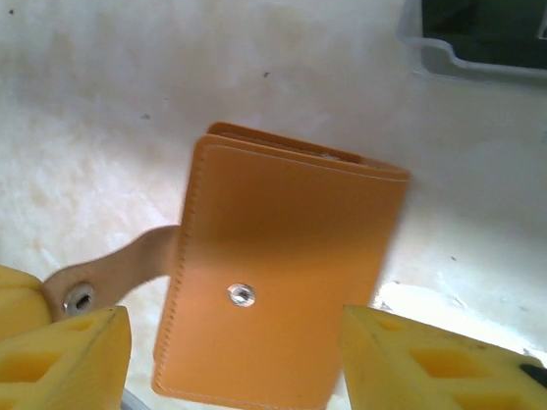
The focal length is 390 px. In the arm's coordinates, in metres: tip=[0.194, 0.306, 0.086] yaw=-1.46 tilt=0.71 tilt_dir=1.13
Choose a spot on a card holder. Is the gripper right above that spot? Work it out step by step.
Card holder: at (287, 281)
Where the gripper would land: (318, 269)
Error right in the image ≈ -0.010 m
Error up in the image ≈ -0.005 m
Image right, in the arm's axes = (cos(yaw), sin(yaw)) = (cos(-1.46), sin(-1.46)) = (0.111, -0.994)
Image up, in the arm's axes = (-sin(yaw), cos(yaw)) = (0.994, 0.111)
Move = error right * image right + error up * image up = -0.010 * (0.111, -0.994) + (-0.005) * (0.994, 0.111) = (-0.006, 0.009) m
Goal = tip + move = (0.194, 0.306) + (-0.006, 0.009) = (0.188, 0.315) m
Length of the move = sqrt((-0.006)^2 + 0.009^2) = 0.011 m
Lined up (within 0.02 m)? 0.011 < 0.02, so yes
